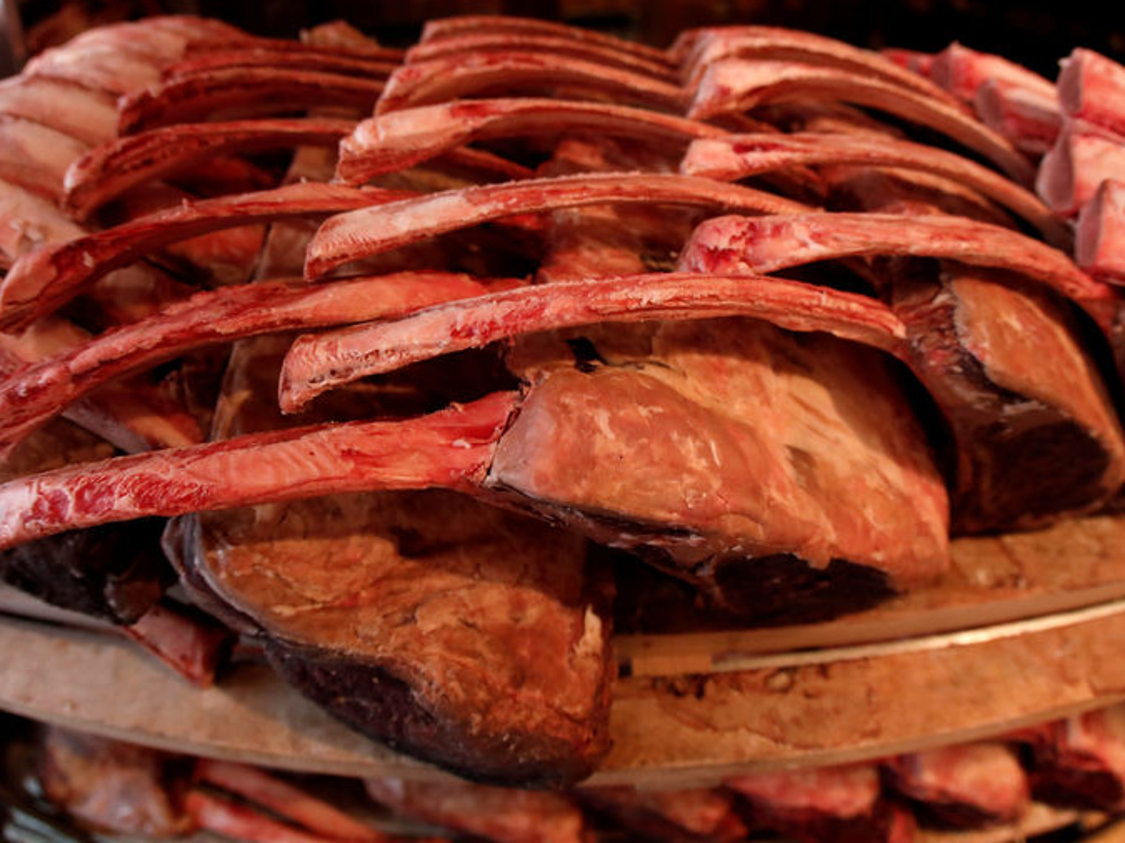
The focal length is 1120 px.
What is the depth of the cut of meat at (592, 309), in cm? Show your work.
Endpoints: (281, 364), (882, 305)
True size ~ 23.7 cm
Apparent size = sqrt((882 - 281)**2 + (364 - 305)**2) = 604 px
Distance from the camera = focal length * true size / apparent size = 1120 * 23.7 / 604 = 43.9 cm
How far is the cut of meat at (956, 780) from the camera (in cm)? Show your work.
Endpoints: (892, 788), (1024, 770)
True size ~ 7.9 cm
Apparent size = sqrt((1024 - 892)**2 + (788 - 770)**2) = 133 px
Distance from the camera = focal length * true size / apparent size = 1120 * 7.9 / 133 = 66.5 cm
